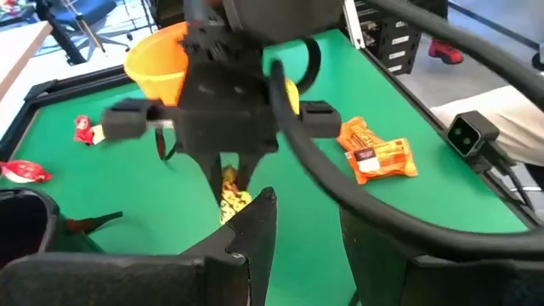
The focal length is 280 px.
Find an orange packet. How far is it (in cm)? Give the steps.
Location: (380, 161)
Endpoints: (354, 169), (412, 156)
Size in pixels = √((412 − 354)² + (169 − 156)²) = 59 px
Real size ≈ 7.9 cm
Distance from the camera = focal length × real size / size in pixels = 280 × 7.9 / 59 = 37.5 cm
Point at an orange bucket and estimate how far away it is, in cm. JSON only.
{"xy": [157, 60], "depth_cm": 47.1}
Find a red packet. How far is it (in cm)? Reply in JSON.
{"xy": [21, 171], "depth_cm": 45.6}
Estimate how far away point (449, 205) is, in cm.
33.2
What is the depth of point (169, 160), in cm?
45.0
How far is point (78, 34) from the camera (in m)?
2.181
